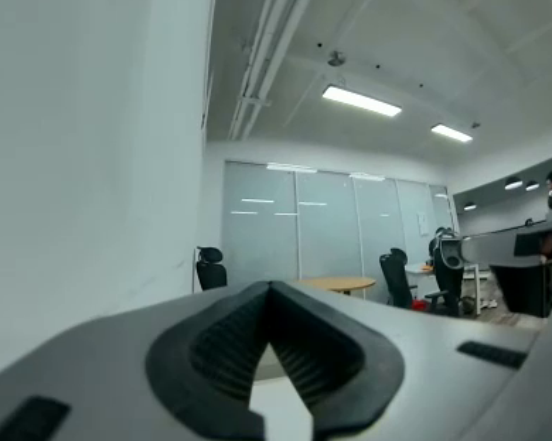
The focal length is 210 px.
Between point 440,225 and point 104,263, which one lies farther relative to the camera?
point 440,225

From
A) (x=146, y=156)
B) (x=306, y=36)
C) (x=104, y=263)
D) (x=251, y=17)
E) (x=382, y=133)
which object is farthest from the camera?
(x=382, y=133)

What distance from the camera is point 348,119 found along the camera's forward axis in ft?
11.060

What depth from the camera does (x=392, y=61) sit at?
232.7 cm

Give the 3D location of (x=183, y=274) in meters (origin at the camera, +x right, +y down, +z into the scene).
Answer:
(-0.438, 0.271, 0.979)

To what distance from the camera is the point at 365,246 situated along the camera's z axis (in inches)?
124.49

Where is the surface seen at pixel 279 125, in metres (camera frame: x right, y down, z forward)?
(0.063, -1.445, 3.023)

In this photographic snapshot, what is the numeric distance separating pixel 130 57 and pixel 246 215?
2.541 m

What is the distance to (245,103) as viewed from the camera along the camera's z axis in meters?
2.018

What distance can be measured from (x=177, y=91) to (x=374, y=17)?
2749 mm

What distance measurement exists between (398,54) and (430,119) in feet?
6.181

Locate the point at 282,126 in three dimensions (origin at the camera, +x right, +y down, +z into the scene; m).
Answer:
(0.107, -1.428, 3.037)

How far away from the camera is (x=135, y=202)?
271 mm

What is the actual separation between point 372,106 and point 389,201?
1.828 meters

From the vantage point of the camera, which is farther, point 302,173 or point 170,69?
point 302,173

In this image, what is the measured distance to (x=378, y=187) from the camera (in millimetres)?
3466

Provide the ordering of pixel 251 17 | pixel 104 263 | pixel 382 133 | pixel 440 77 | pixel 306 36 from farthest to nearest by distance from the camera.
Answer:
pixel 382 133
pixel 440 77
pixel 306 36
pixel 251 17
pixel 104 263

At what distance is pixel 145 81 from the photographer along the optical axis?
0.737 ft

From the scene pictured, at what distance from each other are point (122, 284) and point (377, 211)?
3.629 m

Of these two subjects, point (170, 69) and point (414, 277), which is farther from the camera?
point (414, 277)

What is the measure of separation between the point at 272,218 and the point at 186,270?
1.749 metres

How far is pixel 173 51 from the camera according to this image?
323 millimetres

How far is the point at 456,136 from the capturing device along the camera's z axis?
2878 millimetres
